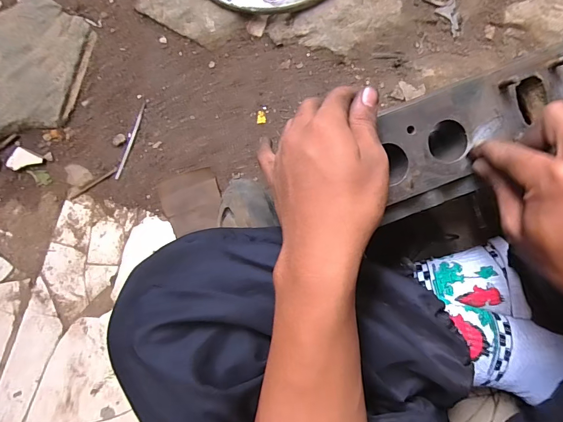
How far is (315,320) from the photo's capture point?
22.3cm

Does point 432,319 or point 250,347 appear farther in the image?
point 432,319

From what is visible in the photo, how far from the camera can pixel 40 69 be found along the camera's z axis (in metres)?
0.462

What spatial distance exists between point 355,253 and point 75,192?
0.403 meters

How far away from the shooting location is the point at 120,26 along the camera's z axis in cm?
49.1

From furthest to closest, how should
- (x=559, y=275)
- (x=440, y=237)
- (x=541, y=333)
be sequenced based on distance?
(x=440, y=237), (x=541, y=333), (x=559, y=275)

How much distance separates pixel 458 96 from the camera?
310 millimetres

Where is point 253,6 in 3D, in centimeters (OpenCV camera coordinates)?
(-3.6, -26.5, 47.6)

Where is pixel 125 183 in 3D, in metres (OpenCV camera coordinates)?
(-0.204, -0.037, 0.483)

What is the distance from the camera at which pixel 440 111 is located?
311 mm

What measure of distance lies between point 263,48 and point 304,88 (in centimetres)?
7.6

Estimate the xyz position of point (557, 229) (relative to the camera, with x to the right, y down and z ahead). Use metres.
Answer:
(0.171, 0.011, 0.228)

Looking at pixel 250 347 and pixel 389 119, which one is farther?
pixel 389 119

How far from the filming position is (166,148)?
489 mm

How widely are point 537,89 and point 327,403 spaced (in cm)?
30.9

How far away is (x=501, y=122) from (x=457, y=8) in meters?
0.280

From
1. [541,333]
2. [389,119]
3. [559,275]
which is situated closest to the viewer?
[559,275]

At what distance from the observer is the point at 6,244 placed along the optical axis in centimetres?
46.7

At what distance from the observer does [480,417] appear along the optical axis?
0.466 meters

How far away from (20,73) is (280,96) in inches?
12.88

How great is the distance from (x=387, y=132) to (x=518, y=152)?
3.78 inches

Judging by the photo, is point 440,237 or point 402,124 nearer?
point 402,124

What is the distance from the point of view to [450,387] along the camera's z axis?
31.5cm
